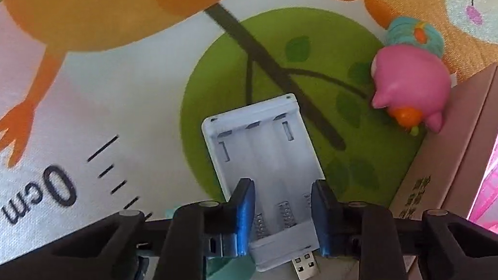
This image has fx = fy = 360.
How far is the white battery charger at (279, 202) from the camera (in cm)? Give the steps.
Actual span ≈ 7.8 cm
Edges: (246, 106), (298, 257)
Span in pixels = √((298 - 246)² + (257 - 106)²) = 160 px
Distance = focal length × actual span / span in pixels = 360 × 7.8 / 160 = 17.6 cm
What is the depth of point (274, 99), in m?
0.185
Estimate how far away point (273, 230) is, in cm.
16.6
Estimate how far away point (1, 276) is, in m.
0.049
